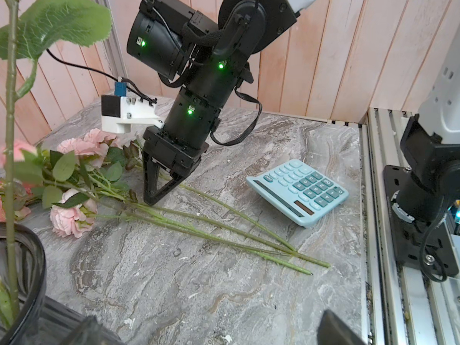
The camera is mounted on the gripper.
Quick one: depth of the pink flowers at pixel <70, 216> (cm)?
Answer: About 39.6 cm
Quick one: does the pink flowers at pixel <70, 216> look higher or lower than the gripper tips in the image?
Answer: Higher
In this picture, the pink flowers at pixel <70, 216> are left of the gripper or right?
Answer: Left
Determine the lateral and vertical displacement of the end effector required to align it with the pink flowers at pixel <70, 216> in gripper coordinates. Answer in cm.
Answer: 21.3 cm left and 14.1 cm down
